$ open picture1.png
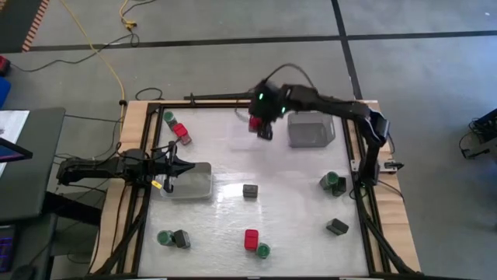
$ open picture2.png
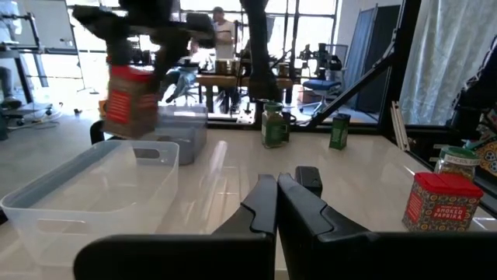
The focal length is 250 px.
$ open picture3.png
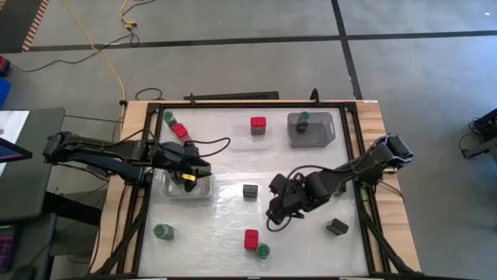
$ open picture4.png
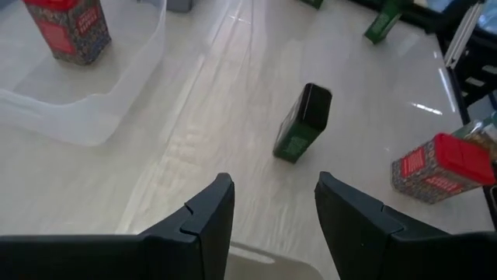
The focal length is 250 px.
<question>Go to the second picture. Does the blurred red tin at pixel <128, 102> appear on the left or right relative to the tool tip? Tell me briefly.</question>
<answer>Easy: left.</answer>
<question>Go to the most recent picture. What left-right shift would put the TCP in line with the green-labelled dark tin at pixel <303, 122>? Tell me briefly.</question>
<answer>Roughly 4.2 centimeters right.</answer>
